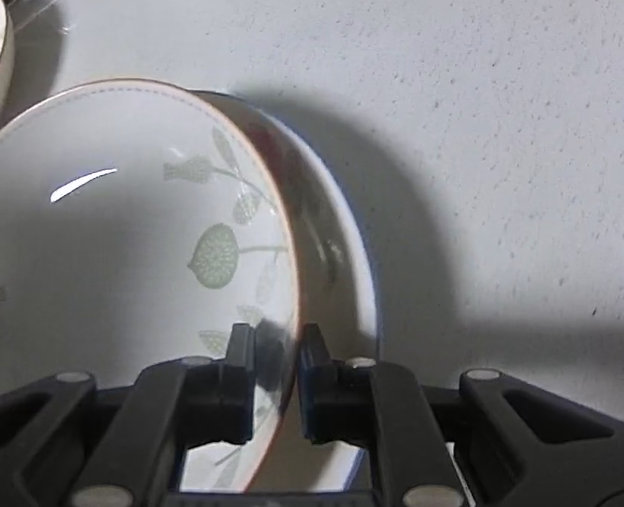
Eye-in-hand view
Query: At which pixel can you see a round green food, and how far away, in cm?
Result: Not in view.
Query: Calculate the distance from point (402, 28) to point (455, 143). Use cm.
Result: Roughly 5.9 cm.
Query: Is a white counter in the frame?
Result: Yep.
